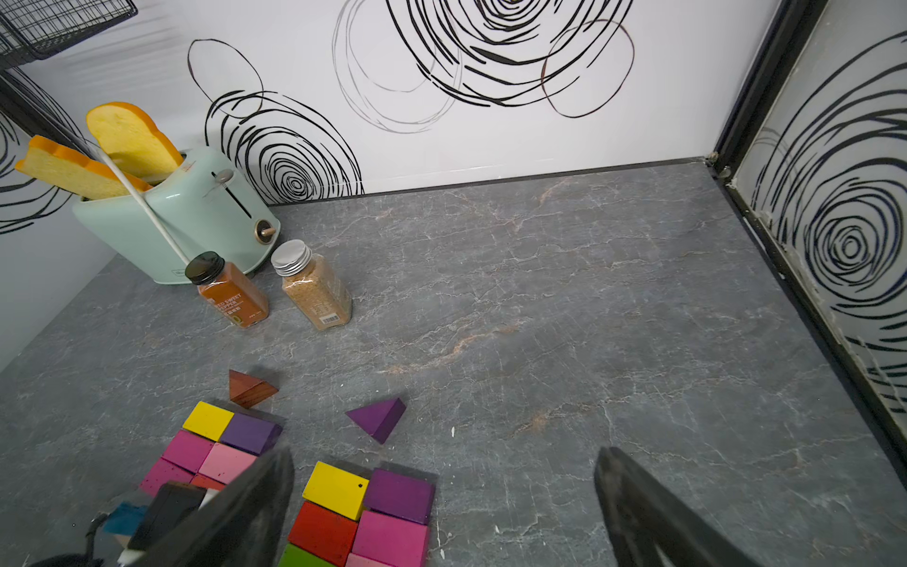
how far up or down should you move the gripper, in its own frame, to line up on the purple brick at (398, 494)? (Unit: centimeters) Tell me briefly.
Move the gripper 19.7 cm down.
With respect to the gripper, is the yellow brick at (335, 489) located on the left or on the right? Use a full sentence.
To grasp the yellow brick at (335, 489), the jaws have to slide left.
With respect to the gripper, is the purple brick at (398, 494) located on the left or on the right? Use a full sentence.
To grasp the purple brick at (398, 494), the jaws have to slide left.
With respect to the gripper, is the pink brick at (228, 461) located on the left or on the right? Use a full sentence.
To grasp the pink brick at (228, 461), the jaws have to slide left.
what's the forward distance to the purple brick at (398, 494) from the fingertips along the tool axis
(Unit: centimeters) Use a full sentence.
The remaining forward travel before the fingers are even with the purple brick at (398, 494) is 11.1 cm.
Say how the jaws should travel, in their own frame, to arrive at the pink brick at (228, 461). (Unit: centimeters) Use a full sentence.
It's 22.9 cm left, 21.8 cm down and 15.5 cm forward in the gripper's frame.
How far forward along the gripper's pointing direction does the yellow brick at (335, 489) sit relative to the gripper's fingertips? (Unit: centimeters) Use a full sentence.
In the pointing direction, the distance still to close between the jaws and the yellow brick at (335, 489) is 12.1 cm.
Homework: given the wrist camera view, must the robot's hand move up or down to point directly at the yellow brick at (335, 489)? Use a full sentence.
Per the wrist feed, pointing the jaws at the yellow brick at (335, 489) needs a move down.
